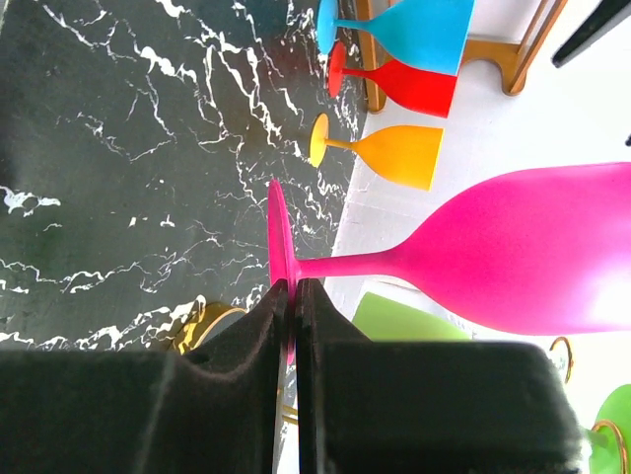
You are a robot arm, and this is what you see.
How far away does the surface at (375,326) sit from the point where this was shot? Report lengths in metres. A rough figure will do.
0.23 m
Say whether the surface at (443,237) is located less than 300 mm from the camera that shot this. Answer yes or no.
yes
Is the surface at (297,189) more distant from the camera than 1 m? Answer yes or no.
no
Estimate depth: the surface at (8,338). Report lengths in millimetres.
179 mm
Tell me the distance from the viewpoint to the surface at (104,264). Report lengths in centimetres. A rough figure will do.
22 cm
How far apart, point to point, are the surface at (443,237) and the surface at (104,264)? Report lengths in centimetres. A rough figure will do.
19 cm
